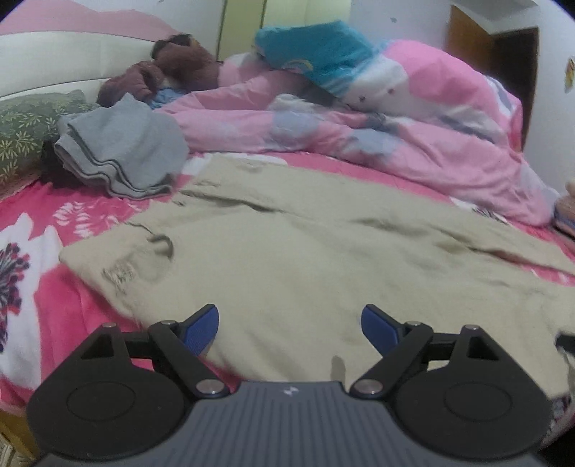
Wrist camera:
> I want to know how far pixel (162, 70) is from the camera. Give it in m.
The camera is 0.783 metres from pixel (162, 70).
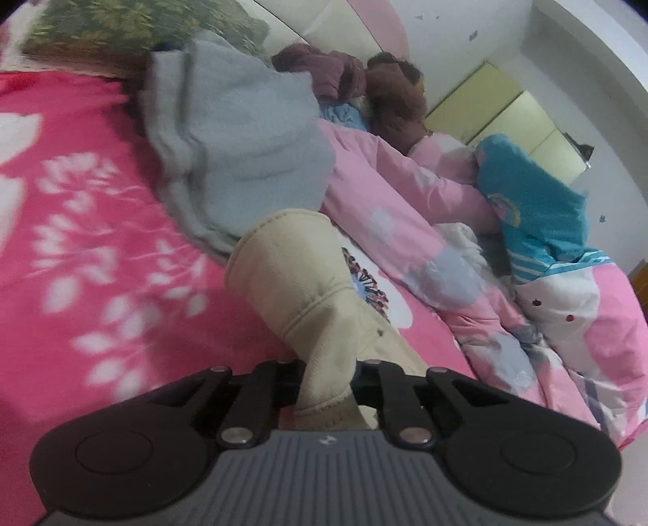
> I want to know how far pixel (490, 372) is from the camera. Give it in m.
The camera is 0.504 metres from pixel (490, 372).
